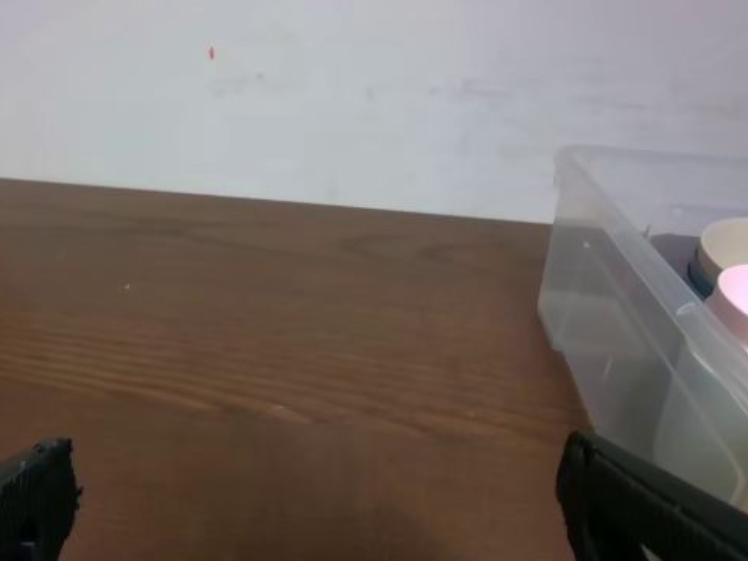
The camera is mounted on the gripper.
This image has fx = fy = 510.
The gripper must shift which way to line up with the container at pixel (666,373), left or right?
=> right
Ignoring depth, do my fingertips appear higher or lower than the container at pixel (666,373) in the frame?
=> lower
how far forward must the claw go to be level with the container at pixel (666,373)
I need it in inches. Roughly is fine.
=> approx. 5 in
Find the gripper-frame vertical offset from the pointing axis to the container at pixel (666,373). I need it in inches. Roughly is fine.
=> down: 3 in
